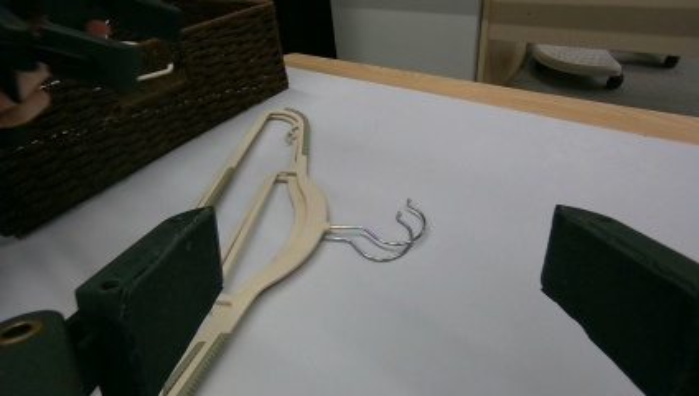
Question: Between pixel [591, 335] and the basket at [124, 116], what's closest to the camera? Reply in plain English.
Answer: Pixel [591, 335], I think.

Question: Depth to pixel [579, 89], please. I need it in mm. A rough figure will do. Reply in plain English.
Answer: Approximately 1599 mm.

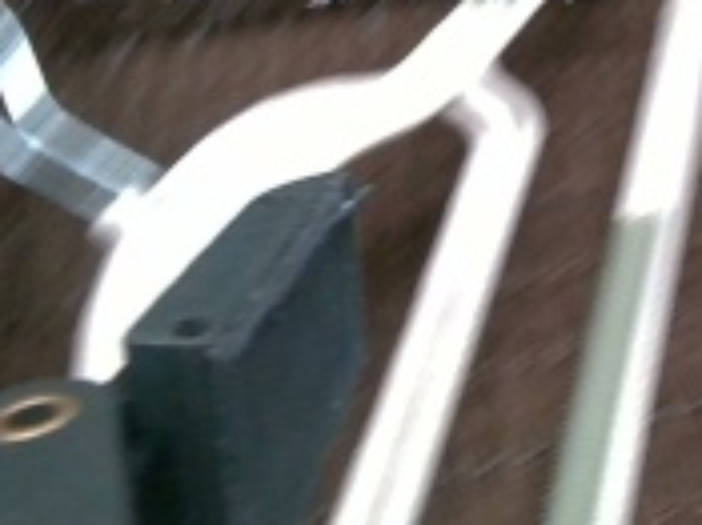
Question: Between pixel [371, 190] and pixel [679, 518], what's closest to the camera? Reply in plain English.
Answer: Pixel [679, 518], I think.

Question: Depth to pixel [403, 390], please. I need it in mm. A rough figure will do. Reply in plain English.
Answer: Approximately 251 mm.

